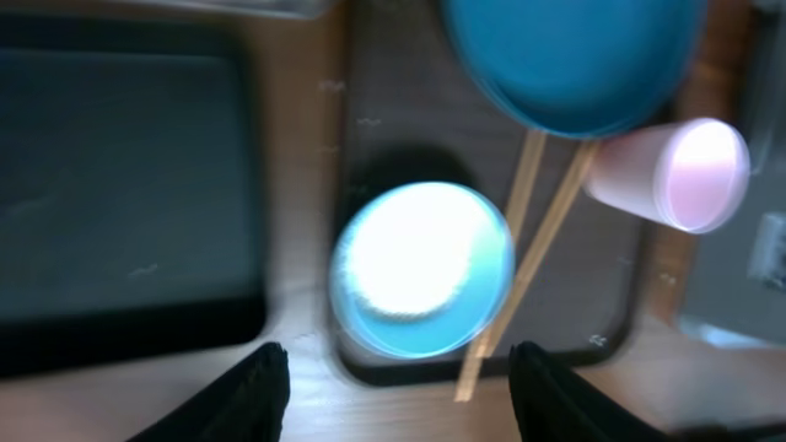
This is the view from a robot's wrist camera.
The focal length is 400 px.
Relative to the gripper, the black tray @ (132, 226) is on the left.
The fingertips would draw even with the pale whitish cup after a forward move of 175 mm.
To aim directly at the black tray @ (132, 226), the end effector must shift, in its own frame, down.
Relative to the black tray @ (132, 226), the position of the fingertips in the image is lower.
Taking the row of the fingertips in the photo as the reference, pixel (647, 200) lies above it.
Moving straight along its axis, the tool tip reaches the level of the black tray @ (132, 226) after 153 mm.
